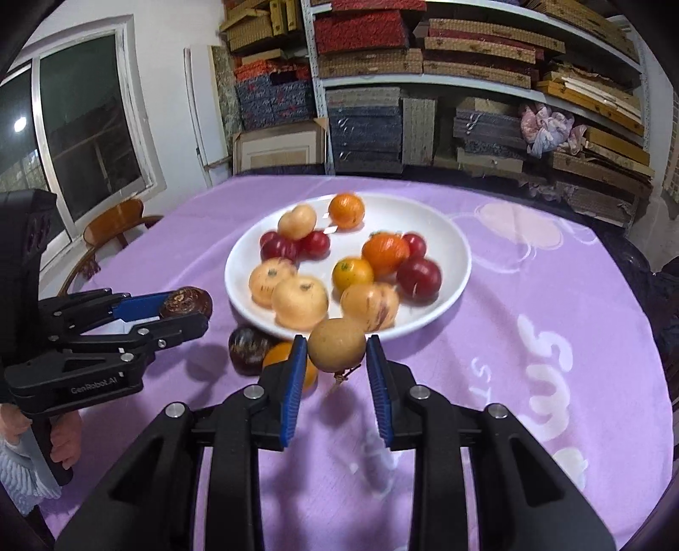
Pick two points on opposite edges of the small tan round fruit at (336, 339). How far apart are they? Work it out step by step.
Actual size ≈ 2.7 cm
Edge pixels: (336, 318), (336, 372)
Apparent size = 372 - 318 = 54 px
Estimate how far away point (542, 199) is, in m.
0.991
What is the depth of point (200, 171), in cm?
134.4
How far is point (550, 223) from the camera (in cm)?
33.5
